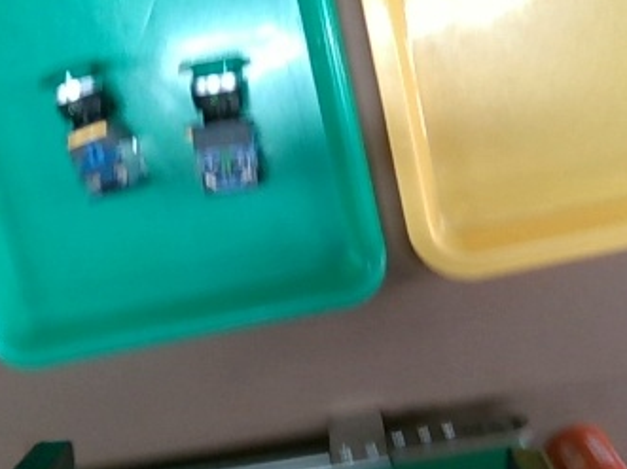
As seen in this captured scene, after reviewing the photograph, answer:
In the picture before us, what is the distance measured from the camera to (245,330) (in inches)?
18.67

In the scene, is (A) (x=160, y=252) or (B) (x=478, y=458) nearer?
(B) (x=478, y=458)

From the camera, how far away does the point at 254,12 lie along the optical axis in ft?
1.422

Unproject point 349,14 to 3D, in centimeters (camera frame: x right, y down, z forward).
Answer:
(2.1, -13.1, 42.7)

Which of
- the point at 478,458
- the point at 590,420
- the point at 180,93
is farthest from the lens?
the point at 590,420

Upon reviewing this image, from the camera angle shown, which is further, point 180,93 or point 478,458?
point 180,93

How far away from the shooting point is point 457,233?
1.471ft

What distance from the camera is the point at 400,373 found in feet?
1.558

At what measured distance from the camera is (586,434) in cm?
46.9

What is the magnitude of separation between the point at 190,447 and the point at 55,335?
113 millimetres

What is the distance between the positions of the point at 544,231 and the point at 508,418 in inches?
4.46

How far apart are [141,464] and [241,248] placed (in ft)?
0.530

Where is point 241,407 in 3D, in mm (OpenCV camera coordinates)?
(-46, 112, 484)

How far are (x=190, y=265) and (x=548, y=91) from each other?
24.6 centimetres

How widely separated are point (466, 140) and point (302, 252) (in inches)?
4.85

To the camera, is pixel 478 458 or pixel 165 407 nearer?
pixel 478 458

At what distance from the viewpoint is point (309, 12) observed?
423mm

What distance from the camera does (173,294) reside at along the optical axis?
0.471 meters

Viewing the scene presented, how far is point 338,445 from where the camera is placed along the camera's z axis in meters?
0.441

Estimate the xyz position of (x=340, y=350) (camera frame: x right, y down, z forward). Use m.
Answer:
(0.017, 0.074, 0.474)

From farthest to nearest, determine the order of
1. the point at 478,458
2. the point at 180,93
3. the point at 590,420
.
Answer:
1. the point at 590,420
2. the point at 180,93
3. the point at 478,458

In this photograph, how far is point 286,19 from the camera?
0.434 m

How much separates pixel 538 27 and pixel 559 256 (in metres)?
0.137
